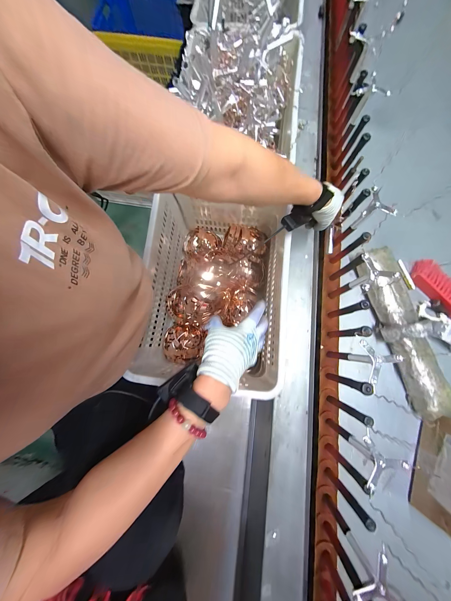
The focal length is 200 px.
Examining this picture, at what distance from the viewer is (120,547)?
0.827 ft

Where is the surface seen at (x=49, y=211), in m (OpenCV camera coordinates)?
(-0.127, -0.064, 0.142)

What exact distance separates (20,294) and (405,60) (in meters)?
1.49

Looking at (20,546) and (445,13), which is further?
(445,13)

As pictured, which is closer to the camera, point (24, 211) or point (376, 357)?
point (24, 211)

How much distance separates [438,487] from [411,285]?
1.477ft

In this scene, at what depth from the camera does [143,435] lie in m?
0.26

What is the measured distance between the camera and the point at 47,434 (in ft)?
3.08

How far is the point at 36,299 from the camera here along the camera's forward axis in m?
0.15

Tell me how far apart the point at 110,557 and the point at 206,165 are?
18.78 inches

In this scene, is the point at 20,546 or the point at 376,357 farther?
the point at 376,357

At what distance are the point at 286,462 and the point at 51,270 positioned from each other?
58.6 centimetres

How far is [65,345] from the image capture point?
187 millimetres

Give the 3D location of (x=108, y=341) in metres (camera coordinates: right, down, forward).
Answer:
(-0.150, 0.053, 0.254)

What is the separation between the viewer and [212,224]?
0.70 metres

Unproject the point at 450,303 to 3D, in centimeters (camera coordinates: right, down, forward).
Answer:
(58.0, 0.8, 51.2)

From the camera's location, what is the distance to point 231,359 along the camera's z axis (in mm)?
292

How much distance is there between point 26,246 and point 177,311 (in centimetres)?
45.7

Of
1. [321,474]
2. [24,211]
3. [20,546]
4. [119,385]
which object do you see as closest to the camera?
[24,211]

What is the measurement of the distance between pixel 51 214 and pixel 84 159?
0.05 meters

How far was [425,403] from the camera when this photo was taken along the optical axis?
455 mm

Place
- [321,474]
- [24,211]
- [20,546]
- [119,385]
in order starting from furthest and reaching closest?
[321,474], [119,385], [20,546], [24,211]

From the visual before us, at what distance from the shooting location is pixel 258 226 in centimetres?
67.4
